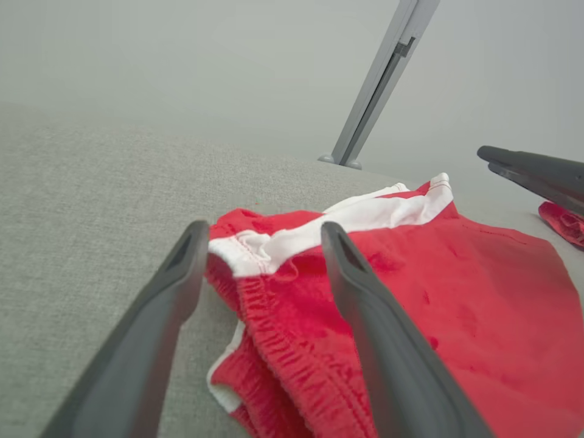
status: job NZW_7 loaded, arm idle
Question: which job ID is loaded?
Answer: NZW_7

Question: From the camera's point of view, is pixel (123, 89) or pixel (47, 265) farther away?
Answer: Pixel (123, 89) is further away.

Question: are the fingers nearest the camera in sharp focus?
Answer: No, the two nearest fingers are blurry.

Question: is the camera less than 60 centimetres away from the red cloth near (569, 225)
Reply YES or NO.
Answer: YES

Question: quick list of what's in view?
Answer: red and white fabric, gripper fingers, metal post, dark tool tip

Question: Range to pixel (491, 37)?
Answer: 54.9 centimetres or so.

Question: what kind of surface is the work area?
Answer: It's a flat, plain grey surface with a fine speckled texture.

